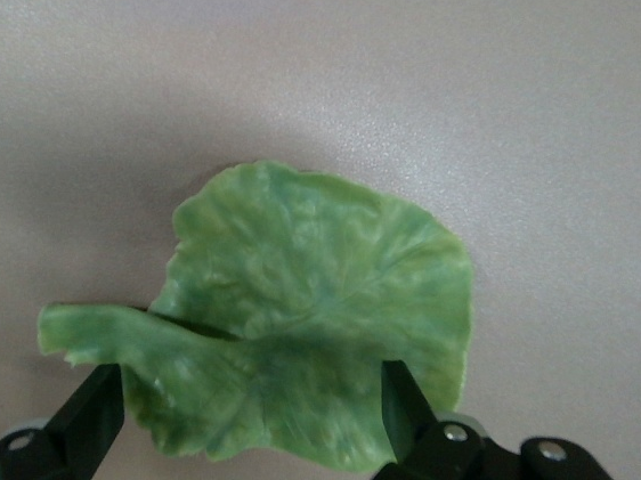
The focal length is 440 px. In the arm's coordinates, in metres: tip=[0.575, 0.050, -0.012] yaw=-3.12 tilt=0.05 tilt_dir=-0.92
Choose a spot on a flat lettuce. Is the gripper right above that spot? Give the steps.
Flat lettuce: at (302, 360)
Where the gripper would land: (252, 368)
Error right in the image ≈ 0.018 m
Error up in the image ≈ 0.009 m
Image right, in the arm's axes = (cos(yaw), sin(yaw)) = (cos(-3.12), sin(-3.12)) = (-1.000, -0.022)
Image up, in the arm's axes = (-sin(yaw), cos(yaw)) = (0.022, -1.000)
Move = error right · image right + error up · image up = 0.018 · (-1.000, -0.022) + 0.009 · (0.022, -1.000) = (-0.018, -0.009) m
Target = tip + move = (0.575, 0.050) + (-0.018, -0.009) = (0.557, 0.041) m
Distance to move = √((-0.018)² + (-0.009)²) = 0.02012 m
Lined up (within 0.02 m)? 0.02012 ≥ 0.02, so no
